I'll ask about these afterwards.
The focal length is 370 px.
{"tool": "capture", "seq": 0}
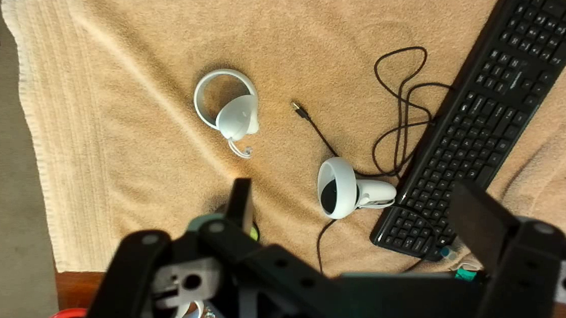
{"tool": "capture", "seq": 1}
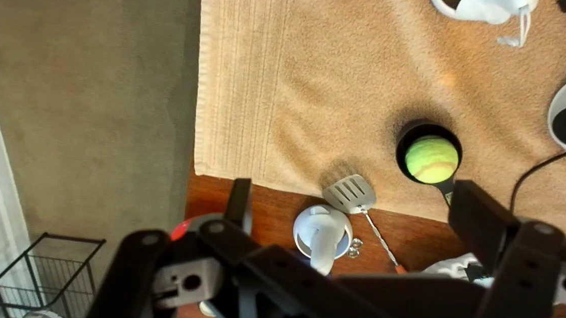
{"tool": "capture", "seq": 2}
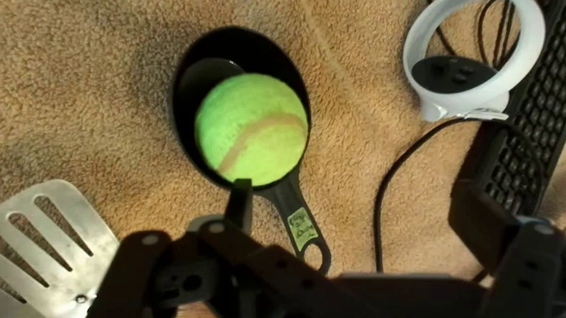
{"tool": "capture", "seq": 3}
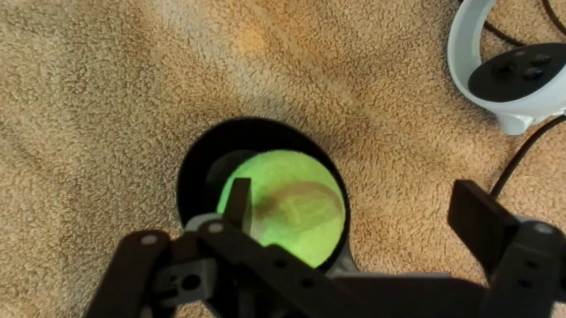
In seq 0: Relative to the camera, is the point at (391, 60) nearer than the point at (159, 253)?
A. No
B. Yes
A. No
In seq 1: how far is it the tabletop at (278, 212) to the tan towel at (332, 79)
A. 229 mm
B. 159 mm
A. 229 mm
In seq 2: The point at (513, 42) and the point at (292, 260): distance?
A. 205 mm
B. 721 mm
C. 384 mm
C. 384 mm
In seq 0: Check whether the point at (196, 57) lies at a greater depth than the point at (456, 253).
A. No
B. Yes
A. No
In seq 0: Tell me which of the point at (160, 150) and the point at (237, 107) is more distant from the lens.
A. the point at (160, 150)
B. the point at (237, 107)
A. the point at (160, 150)
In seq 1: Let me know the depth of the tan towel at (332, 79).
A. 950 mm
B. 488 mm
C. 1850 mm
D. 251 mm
B. 488 mm
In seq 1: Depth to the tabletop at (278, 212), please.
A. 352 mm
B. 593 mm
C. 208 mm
B. 593 mm
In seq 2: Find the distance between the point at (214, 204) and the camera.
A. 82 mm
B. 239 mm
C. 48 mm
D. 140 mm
B. 239 mm
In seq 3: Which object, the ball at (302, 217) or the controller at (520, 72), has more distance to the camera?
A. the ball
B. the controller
B. the controller
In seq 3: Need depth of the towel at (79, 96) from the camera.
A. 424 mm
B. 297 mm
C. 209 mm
C. 209 mm
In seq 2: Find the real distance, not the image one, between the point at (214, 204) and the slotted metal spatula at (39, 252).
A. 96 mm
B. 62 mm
A. 96 mm
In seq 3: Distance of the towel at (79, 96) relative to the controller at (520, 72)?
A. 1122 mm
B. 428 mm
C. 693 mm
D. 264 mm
D. 264 mm
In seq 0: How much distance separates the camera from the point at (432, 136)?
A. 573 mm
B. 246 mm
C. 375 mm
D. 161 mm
A. 573 mm
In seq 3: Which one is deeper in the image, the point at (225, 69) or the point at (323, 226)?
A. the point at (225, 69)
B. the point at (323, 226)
A. the point at (225, 69)
